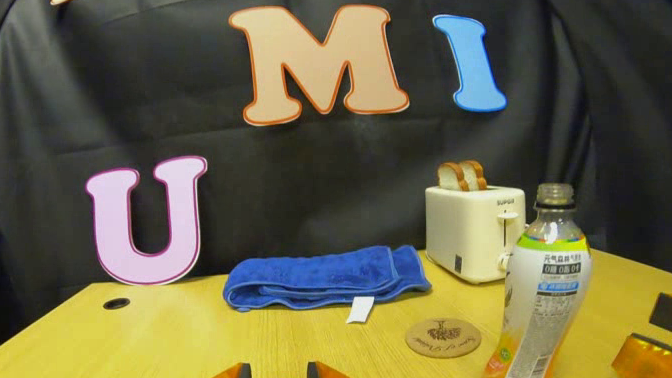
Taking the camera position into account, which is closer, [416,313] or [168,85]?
[416,313]

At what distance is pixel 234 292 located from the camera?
18.03 inches

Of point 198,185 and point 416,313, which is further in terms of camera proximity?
point 198,185

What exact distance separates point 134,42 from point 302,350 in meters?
0.786

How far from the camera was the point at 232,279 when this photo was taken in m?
0.499

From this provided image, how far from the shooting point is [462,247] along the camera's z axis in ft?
1.620

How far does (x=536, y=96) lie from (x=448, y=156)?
0.301 m

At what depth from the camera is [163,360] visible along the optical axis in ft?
0.915

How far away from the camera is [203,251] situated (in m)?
0.628

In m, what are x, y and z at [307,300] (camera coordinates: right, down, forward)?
(-0.039, 0.190, 0.453)

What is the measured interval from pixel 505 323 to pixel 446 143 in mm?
562

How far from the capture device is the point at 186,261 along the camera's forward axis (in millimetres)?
589

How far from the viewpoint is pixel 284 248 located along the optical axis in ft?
2.193

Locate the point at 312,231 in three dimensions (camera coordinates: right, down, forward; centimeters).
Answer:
(-4.9, 10.2, 67.4)

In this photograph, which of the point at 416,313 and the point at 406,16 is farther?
the point at 406,16

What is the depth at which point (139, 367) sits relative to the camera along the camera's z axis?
10.04 inches

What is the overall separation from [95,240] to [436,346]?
71.8cm
